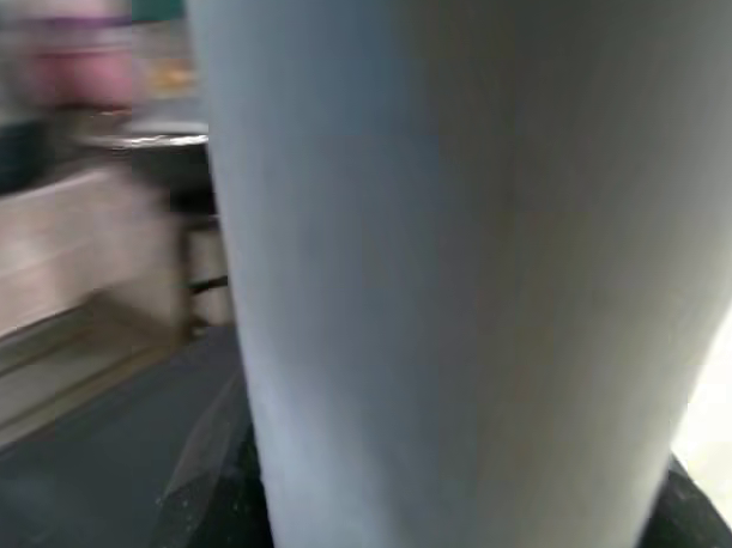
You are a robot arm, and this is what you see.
Along the camera's viewing axis, the spot at pixel <403, 443> is 5 centimeters out.
For the spot at pixel <12, 503> versus the spot at pixel <522, 442>, closer to the camera is the spot at pixel <522, 442>.
The estimated distance from the spot at pixel <403, 443> to the spot at pixel <185, 517> is 3 centimeters.
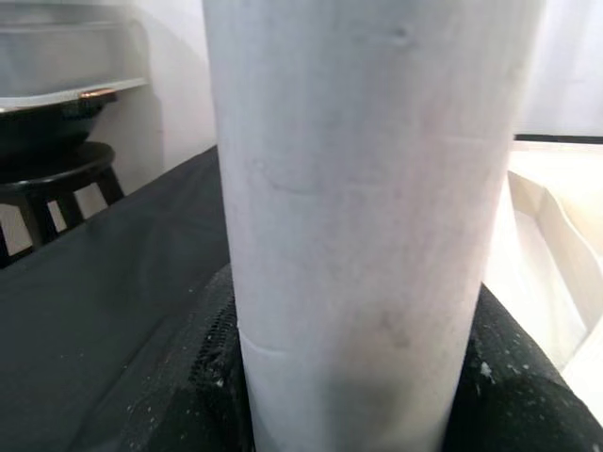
Along the camera's viewing axis, the spot at pixel <339, 400> is 6 centimeters out.
For the spot at pixel <450, 378> versus the spot at pixel <591, 261>, closer to the camera is the spot at pixel <450, 378>.
The estimated distance from the spot at pixel <361, 159> to the spot at pixel <549, 234> is 33 centimeters.
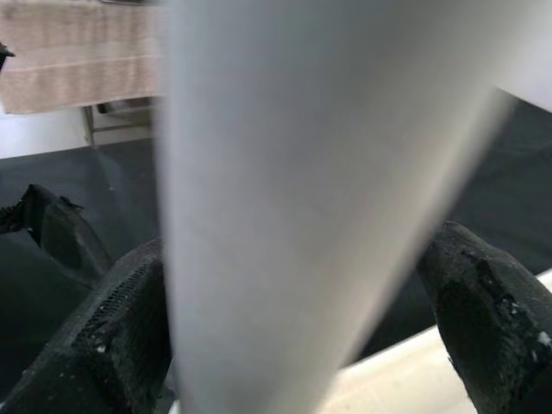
Along the camera's viewing axis, the spot at pixel <103, 71> is 62 centimeters out.
For the spot at pixel <128, 49> versus the spot at pixel <173, 260>, closer to the camera is the spot at pixel <173, 260>.
The estimated distance from the spot at pixel <103, 71> to the spot at pixel <83, 49> is 5 centimeters.
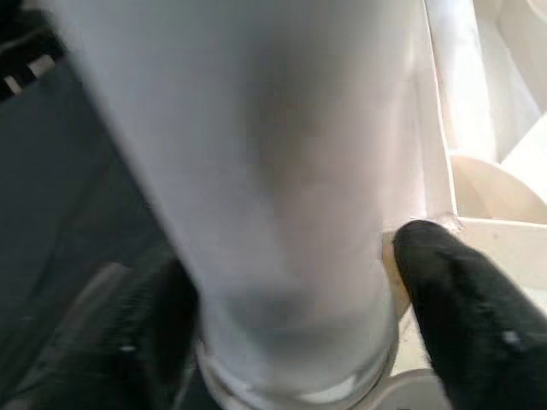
Along the camera's viewing axis, the spot at pixel <518, 308> is 6 centimeters out.
For the spot at pixel <289, 283> versus the spot at pixel <38, 273>, closer to the camera is the spot at pixel <289, 283>.
The estimated distance from the spot at pixel <518, 308> to the spot at pixel <289, 283> is 4 centimeters.
